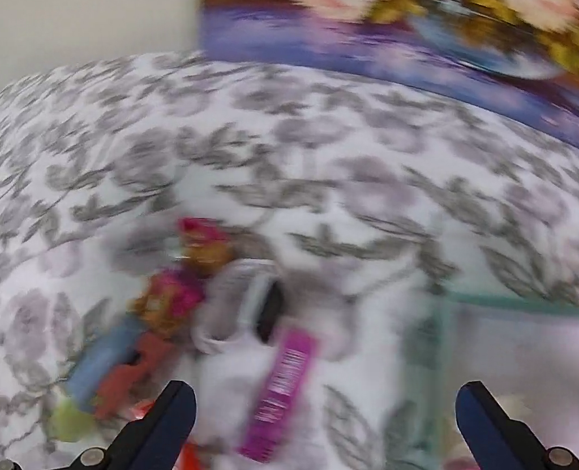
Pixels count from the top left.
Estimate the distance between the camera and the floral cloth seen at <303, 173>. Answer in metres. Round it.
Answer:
roughly 0.27 m
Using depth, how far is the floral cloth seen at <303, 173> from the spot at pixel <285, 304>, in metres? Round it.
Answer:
roughly 0.11 m
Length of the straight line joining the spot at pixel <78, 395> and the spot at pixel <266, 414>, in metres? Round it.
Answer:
roughly 0.11 m
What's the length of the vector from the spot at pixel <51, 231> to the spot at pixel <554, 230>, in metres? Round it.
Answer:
roughly 0.45 m
